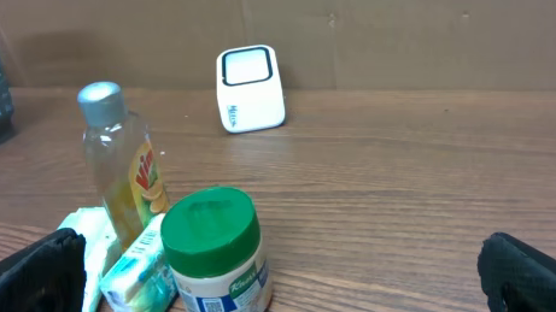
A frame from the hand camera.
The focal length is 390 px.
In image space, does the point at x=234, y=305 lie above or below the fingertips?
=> below
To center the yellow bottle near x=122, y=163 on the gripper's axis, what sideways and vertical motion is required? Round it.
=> 14 cm to the left and 10 cm down
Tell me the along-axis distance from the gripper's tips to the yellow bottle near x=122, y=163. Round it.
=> 19 cm
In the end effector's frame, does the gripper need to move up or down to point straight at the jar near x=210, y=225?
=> down
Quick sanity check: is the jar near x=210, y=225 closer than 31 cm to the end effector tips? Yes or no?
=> yes
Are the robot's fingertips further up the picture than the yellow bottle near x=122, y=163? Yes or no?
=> no
